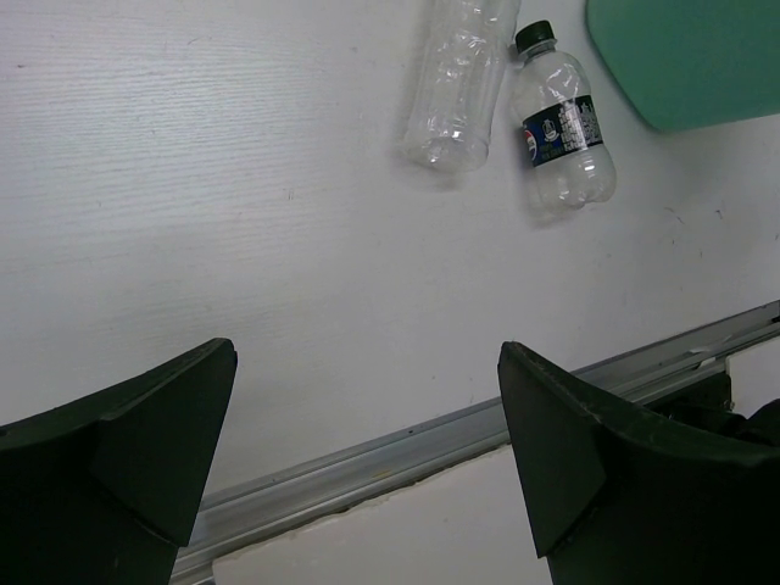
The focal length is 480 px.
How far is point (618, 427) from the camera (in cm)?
8.0
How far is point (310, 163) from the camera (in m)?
0.349
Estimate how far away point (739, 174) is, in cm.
56.2
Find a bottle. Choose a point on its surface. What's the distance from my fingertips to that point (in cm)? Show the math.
Where the fingertips would meet: pixel (363, 351), depth ~ 14.9 cm
Bottle: pixel (553, 110), depth ~ 38.1 cm
Forward = object depth - fingertip depth = 38.1 - 14.9 = 23.2 cm
Right of the fingertips ~ 14.4 cm
Down from the fingertips ~ -16.6 cm
Straight-line distance = sqrt(forward**2 + right**2 + down**2) = sqrt(23.2**2 + 14.4**2 + (-16.6)**2) = 32.0 cm
